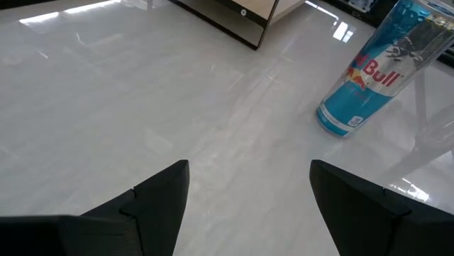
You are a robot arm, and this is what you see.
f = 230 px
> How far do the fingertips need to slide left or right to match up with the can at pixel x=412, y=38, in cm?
13.4 to the right
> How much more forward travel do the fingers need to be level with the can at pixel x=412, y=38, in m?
0.097
